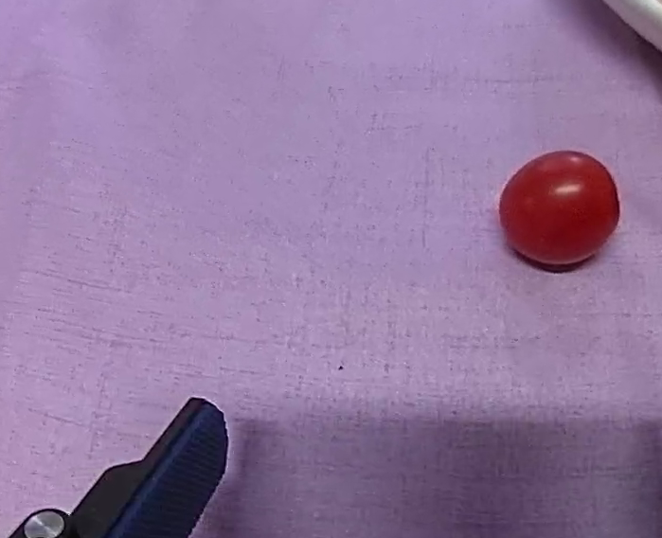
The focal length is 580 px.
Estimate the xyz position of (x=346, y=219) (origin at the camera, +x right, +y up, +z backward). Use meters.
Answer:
(0.004, 0.014, -0.162)

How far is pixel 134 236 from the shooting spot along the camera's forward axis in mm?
170

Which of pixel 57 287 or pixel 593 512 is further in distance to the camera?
pixel 57 287

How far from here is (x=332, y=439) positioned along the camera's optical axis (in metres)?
0.131

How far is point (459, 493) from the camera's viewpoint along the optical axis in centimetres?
12.0

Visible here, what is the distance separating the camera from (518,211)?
0.135 m

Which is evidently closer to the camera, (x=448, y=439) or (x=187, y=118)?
(x=448, y=439)

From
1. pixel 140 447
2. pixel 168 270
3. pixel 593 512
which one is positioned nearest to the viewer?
pixel 593 512

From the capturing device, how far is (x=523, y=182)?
0.135 m

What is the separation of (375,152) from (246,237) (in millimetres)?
46

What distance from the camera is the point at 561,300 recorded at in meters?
0.139

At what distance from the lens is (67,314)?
160mm

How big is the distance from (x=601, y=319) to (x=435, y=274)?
4.5cm

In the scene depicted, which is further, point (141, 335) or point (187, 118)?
point (187, 118)

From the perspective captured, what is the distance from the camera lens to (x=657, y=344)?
128 mm

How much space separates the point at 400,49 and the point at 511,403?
0.434ft

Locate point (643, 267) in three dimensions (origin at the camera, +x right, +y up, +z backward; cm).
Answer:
(8.3, 0.0, -13.9)

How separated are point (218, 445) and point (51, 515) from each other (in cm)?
4.6

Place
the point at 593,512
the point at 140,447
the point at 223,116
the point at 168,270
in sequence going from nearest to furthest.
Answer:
the point at 593,512, the point at 140,447, the point at 168,270, the point at 223,116

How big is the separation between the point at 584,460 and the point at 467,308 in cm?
4.8

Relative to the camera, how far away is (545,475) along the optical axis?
4.66 inches

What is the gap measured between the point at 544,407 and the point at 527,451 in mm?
11

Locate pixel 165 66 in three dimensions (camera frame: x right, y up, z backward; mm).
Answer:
(-67, 77, -211)
